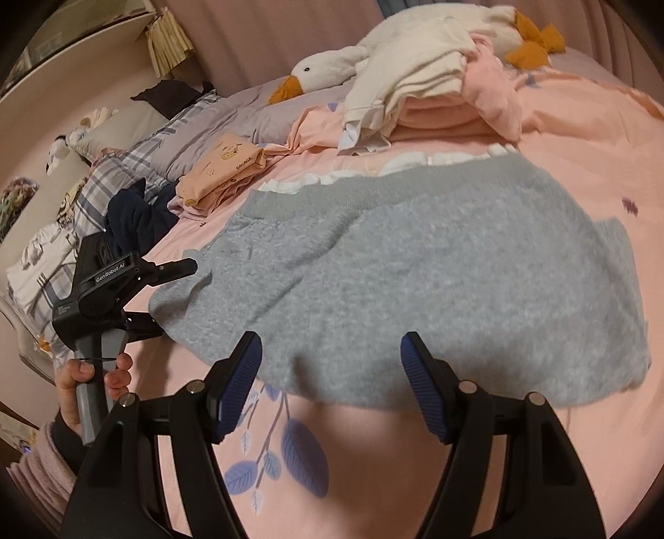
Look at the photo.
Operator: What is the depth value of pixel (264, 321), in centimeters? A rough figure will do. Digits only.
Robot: 19
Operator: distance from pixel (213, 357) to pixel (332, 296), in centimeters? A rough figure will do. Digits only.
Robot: 12
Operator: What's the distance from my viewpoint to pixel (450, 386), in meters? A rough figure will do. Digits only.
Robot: 0.07
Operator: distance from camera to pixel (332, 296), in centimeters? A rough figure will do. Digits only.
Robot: 19
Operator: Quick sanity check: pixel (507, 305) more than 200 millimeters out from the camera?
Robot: no
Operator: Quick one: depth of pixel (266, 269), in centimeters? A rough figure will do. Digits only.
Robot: 23
